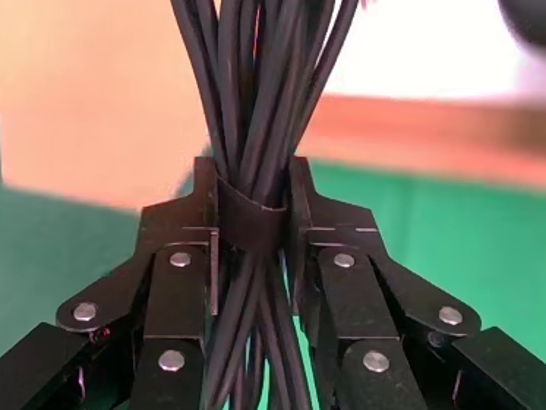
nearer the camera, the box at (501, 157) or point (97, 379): point (97, 379)
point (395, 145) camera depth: 29.1 centimetres
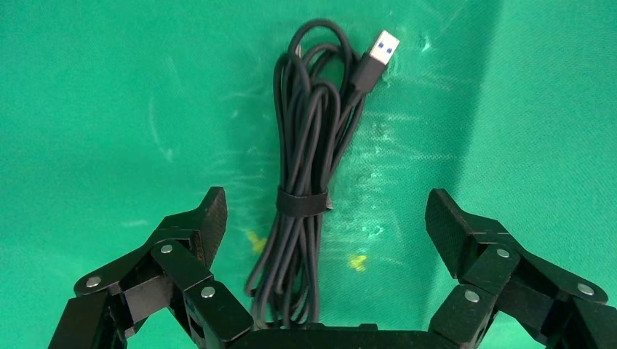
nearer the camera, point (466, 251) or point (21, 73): point (466, 251)
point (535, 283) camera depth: 9.8 centimetres
